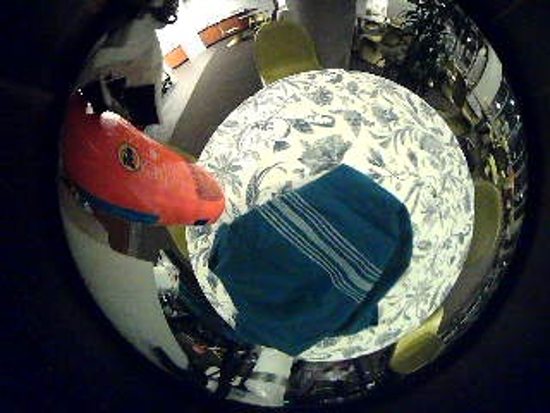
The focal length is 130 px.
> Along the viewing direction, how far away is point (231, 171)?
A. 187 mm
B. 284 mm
B.
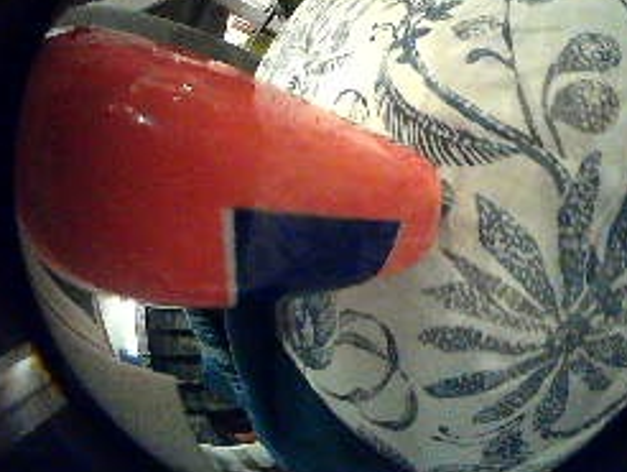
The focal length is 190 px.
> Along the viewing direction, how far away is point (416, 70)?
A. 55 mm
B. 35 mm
A.
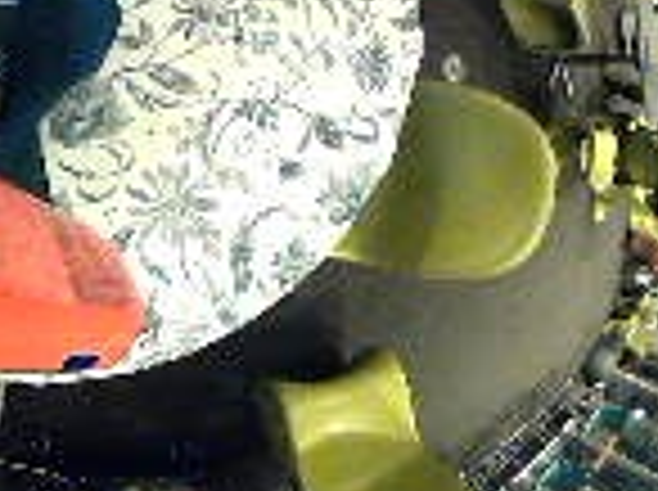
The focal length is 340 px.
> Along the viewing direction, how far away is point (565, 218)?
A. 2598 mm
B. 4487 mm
A.
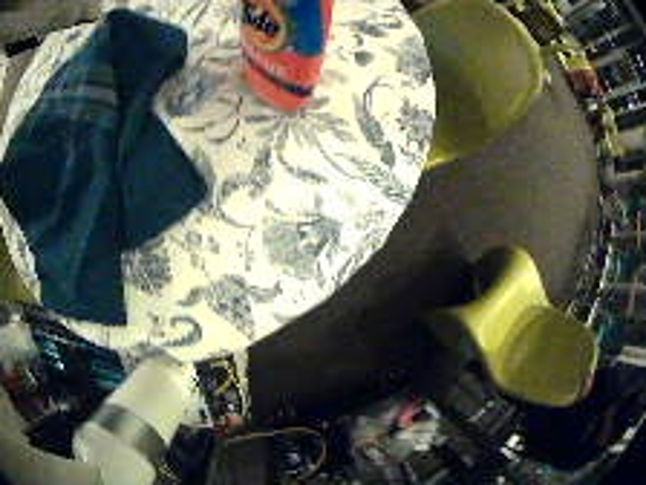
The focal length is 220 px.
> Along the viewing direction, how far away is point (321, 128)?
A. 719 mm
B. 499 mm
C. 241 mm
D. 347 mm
C.
